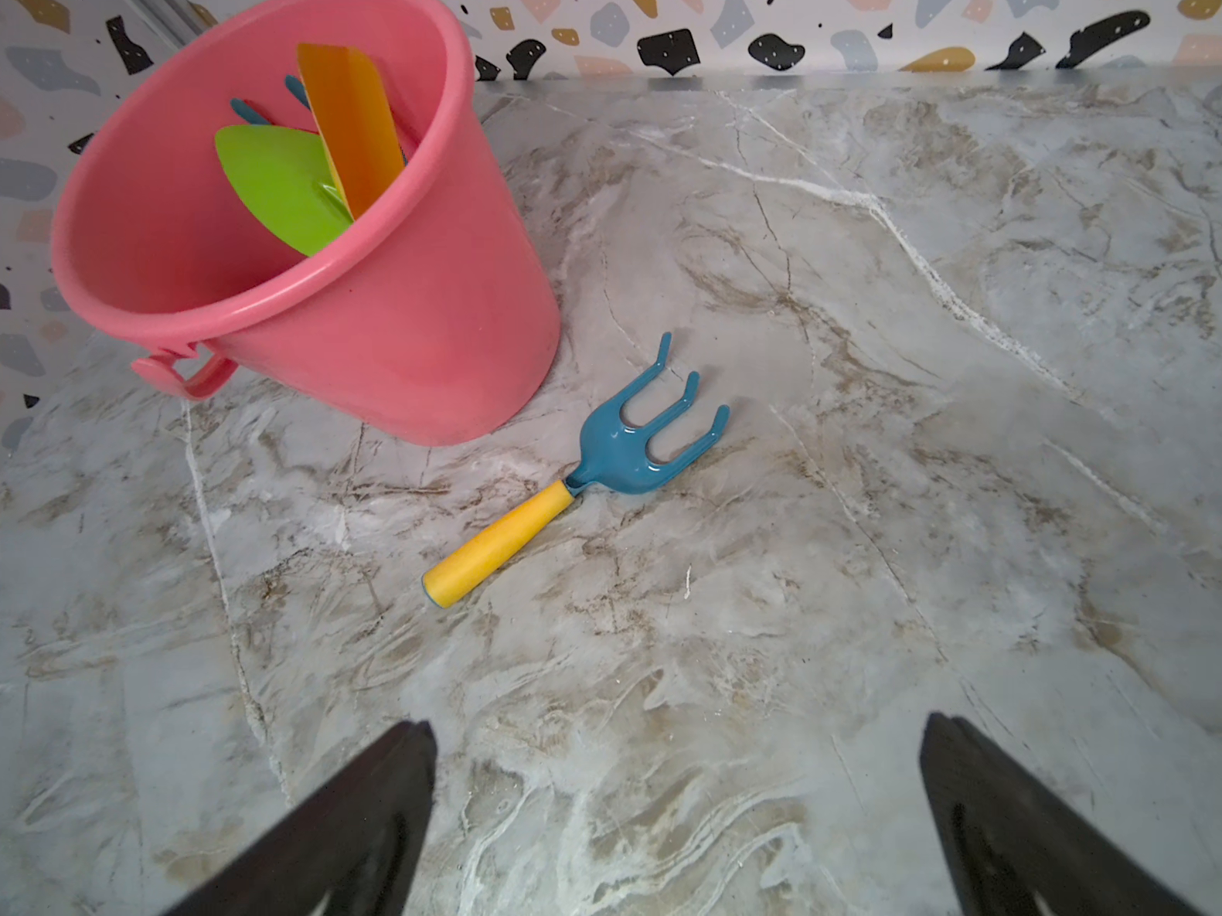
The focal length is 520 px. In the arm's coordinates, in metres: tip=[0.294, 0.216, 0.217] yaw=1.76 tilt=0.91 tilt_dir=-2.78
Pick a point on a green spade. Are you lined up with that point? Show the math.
Green spade: at (277, 184)
Spot straight below the gripper: (764, 719)
Gap right in the image ≈ -0.252 m
Gap up in the image ≈ 0.256 m
Image right, in the arm's axes = (cos(yaw), sin(yaw)) = (cos(1.76), sin(1.76)) = (-0.188, 0.982)
Image up, in the arm's axes = (-sin(yaw), cos(yaw)) = (-0.982, -0.188)
Move = gap right * image right + gap up * image up = -0.252 * (-0.188, 0.982) + 0.256 * (-0.982, -0.188) = (-0.204, -0.296) m
New position = tip + move = (0.294, 0.216) + (-0.204, -0.296) = (0.090, -0.080) m
Length of the move = sqrt((-0.204)^2 + (-0.296)^2) = 0.359 m
Lined up (within 0.02 m)? 0.359 >= 0.02, so no
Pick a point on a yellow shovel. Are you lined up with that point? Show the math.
Yellow shovel: at (352, 124)
Spot straight below the gripper: (764, 719)
Gap right in the image ≈ -0.189 m
Gap up in the image ≈ 0.262 m
Image right, in the arm's axes = (cos(yaw), sin(yaw)) = (cos(1.76), sin(1.76)) = (-0.188, 0.982)
Image up, in the arm's axes = (-sin(yaw), cos(yaw)) = (-0.982, -0.188)
Move = gap right * image right + gap up * image up = -0.189 * (-0.188, 0.982) + 0.262 * (-0.982, -0.188) = (-0.222, -0.235) m
New position = tip + move = (0.294, 0.216) + (-0.222, -0.235) = (0.072, -0.019) m
Length of the move = sqrt((-0.222)^2 + (-0.235)^2) = 0.323 m
Lined up (within 0.02 m)? 0.323 >= 0.02, so no
